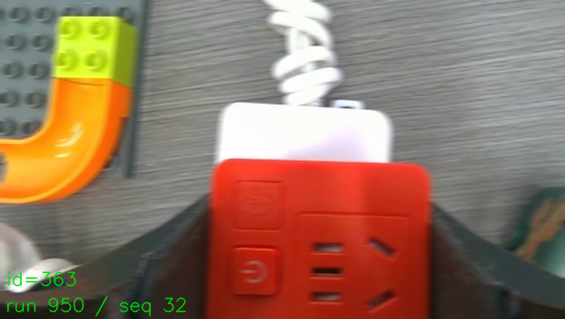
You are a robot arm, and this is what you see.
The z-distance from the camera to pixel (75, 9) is 257 millimeters.
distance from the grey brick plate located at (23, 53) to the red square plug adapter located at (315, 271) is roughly 227 millimeters
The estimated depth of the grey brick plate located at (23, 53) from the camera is 265 millimeters.
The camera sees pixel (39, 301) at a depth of 65 millimeters.
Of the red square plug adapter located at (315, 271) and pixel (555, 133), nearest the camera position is the red square plug adapter located at (315, 271).
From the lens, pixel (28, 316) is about 55 millimeters away.
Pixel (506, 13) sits 214 millimeters from the camera.
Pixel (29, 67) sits 259 millimeters from the camera.
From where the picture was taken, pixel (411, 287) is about 116 millimeters away.
